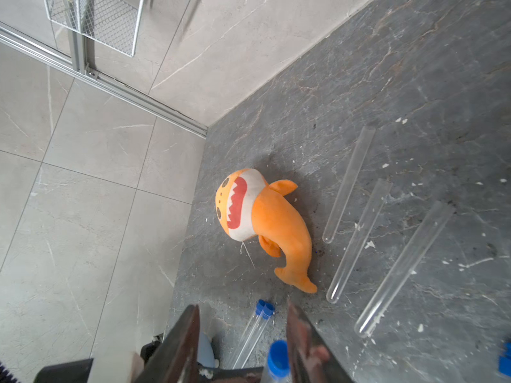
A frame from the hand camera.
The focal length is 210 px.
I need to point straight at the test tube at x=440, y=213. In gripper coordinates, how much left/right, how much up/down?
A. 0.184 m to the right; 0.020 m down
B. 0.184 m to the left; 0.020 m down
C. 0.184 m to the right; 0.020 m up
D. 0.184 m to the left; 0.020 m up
A
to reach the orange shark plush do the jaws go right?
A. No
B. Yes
B
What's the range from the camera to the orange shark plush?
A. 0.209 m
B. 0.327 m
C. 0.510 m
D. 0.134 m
B
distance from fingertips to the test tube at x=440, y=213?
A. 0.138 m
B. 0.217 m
B
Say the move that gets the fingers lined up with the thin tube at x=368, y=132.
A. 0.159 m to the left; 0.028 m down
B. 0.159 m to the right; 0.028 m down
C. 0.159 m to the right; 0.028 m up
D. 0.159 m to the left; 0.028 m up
C
